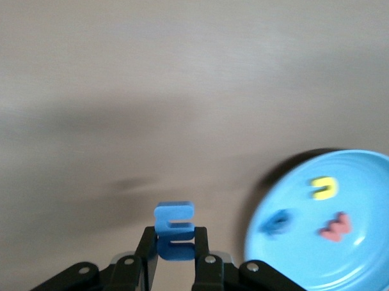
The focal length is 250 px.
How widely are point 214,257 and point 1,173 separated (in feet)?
0.708

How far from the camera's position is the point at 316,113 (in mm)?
252

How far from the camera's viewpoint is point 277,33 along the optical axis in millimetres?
230

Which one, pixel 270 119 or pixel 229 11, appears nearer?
pixel 229 11

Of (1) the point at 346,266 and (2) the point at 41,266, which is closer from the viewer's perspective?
(2) the point at 41,266

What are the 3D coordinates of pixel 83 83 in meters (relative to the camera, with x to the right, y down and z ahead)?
(-0.098, -0.054, 0.216)

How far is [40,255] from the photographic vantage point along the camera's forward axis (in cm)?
24.3

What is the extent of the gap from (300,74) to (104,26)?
0.185 metres

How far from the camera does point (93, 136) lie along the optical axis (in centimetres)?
22.7

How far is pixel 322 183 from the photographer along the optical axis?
0.261 metres

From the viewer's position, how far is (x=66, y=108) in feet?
0.717

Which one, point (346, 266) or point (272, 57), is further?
point (346, 266)

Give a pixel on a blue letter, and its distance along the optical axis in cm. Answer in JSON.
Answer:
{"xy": [173, 229], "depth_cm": 14.6}

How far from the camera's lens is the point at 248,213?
0.868ft

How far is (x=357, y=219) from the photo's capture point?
281mm

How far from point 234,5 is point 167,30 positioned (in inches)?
2.51

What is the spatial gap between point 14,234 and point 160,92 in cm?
19.7

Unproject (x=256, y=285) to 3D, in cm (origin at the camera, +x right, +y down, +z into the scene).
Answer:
(2.5, 5.7, 9.9)
